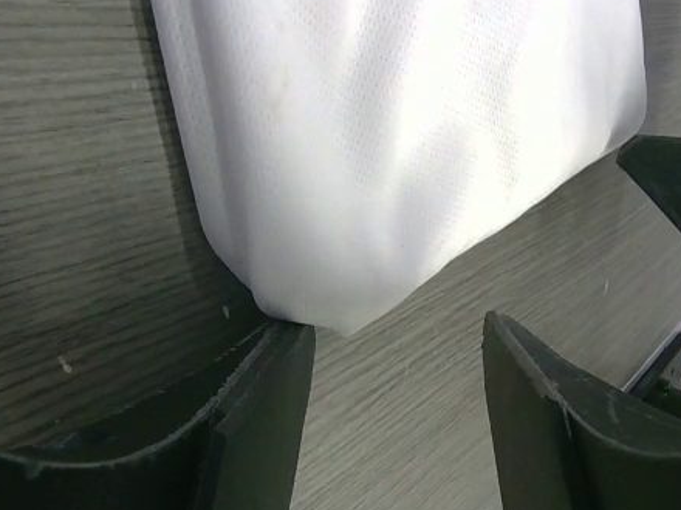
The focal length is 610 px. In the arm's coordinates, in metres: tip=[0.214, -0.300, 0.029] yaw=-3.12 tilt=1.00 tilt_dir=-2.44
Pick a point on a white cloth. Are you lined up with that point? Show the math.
White cloth: pixel (401, 53)
Spot straight below the gripper: (390, 324)
Offset right in the picture ≈ 0.001 m
Offset up in the picture ≈ 0.063 m
Picture right, in the arm's axes = (cos(yaw), sin(yaw)) = (cos(-3.12), sin(-3.12)) = (-1.000, -0.022)
Picture up, in the arm's axes = (-sin(yaw), cos(yaw)) = (0.022, -1.000)
Move = offset right * picture right + offset up * picture up = 0.001 * (-1.000, -0.022) + 0.063 * (0.022, -1.000) = (0.000, -0.063) m
Target = tip + move = (0.214, -0.300) + (0.000, -0.063) = (0.214, -0.363) m
Length of the move = sqrt(0.000^2 + (-0.063)^2) = 0.063 m
Lined up (within 0.02 m)? 0.063 >= 0.02, so no
